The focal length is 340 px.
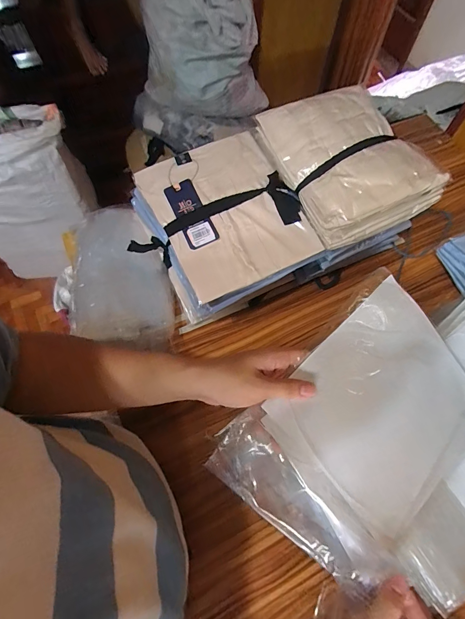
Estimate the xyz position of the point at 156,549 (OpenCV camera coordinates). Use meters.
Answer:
(-0.077, 0.243, 0.345)

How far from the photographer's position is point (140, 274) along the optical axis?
0.599m

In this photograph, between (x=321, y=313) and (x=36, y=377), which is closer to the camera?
(x=36, y=377)

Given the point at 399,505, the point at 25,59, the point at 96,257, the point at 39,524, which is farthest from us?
the point at 25,59

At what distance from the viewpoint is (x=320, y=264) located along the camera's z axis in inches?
22.02

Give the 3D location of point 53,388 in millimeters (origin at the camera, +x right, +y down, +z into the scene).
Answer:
(-206, 90, 392)

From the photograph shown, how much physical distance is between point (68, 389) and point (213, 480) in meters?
0.252

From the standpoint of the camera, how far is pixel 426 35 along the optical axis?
1.809 metres

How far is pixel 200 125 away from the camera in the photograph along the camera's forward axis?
135.8 centimetres

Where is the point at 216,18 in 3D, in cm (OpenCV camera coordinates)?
(-5.5, -102.2, 117.2)

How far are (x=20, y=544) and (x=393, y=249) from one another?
69.3cm

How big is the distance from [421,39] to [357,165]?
6.633 feet

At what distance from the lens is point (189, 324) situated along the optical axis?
602 millimetres

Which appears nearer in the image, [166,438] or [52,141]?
[166,438]

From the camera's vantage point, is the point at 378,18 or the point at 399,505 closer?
the point at 399,505

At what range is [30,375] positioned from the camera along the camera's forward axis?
38.4 cm

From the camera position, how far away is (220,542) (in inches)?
18.85

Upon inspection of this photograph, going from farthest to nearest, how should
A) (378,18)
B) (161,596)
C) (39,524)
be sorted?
(378,18), (161,596), (39,524)

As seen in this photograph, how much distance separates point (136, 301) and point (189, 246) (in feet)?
0.532

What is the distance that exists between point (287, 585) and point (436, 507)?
0.223 meters

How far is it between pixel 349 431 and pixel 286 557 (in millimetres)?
237

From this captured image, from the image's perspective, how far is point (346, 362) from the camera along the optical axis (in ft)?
1.304

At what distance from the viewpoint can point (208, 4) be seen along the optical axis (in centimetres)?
117.2
